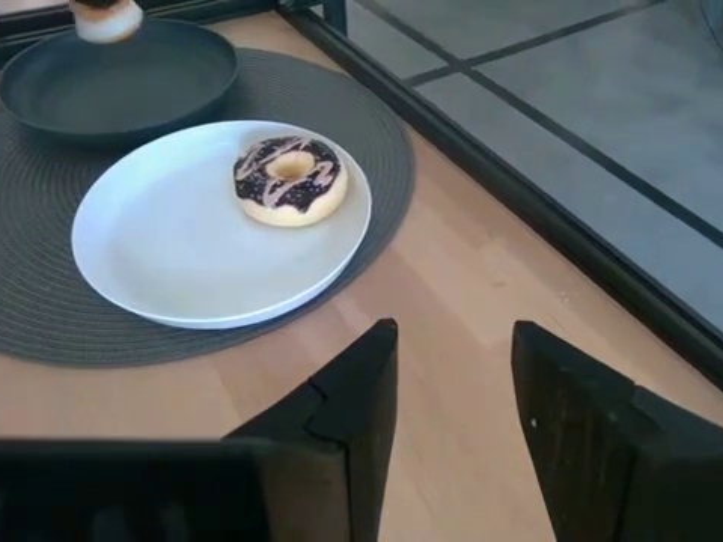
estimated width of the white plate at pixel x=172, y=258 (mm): 193
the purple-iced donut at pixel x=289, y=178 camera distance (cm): 34.6
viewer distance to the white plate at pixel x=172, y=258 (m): 0.324
